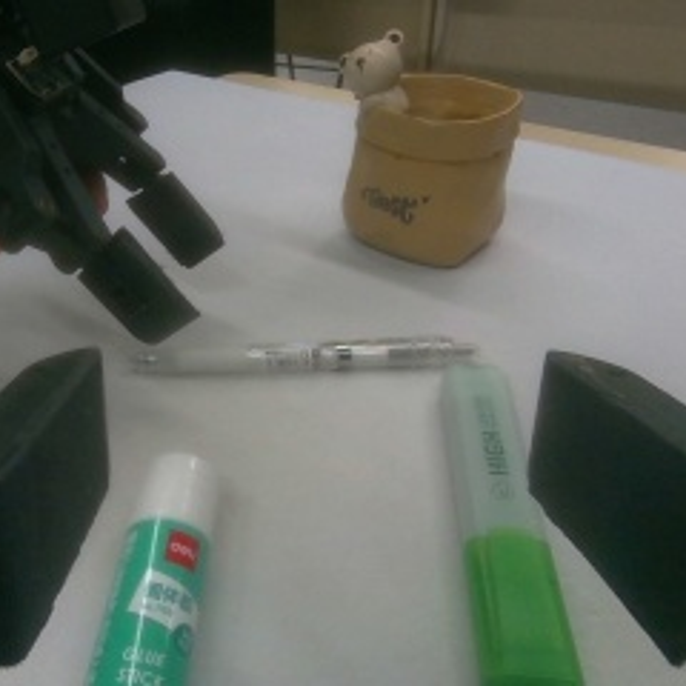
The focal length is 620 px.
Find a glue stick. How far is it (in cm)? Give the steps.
Pixel: (147, 635)
Edge pixels: (121, 565), (201, 587)
Span in the image = sqrt((201 - 121)**2 + (587 - 565)**2) = 83 px
Actual span ~ 2.2 cm
Depth = focal length * actual span / span in the image = 620 * 2.2 / 83 = 16.4 cm
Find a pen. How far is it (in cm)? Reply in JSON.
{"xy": [421, 350], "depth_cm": 26.6}
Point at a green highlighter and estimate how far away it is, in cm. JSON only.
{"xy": [521, 624], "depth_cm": 15.8}
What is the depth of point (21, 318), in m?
0.311
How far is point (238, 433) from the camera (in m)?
0.239
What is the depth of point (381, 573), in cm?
18.9
